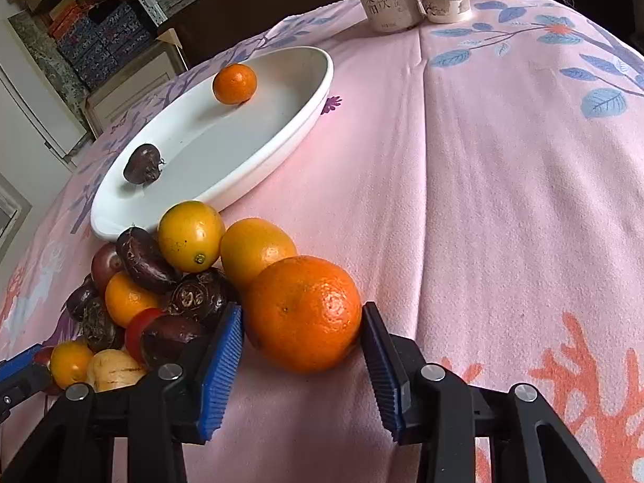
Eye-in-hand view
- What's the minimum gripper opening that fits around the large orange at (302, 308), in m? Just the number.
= 0.043
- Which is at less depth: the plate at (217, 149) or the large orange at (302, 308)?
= large orange
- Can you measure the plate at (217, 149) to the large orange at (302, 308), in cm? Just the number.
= 20.7
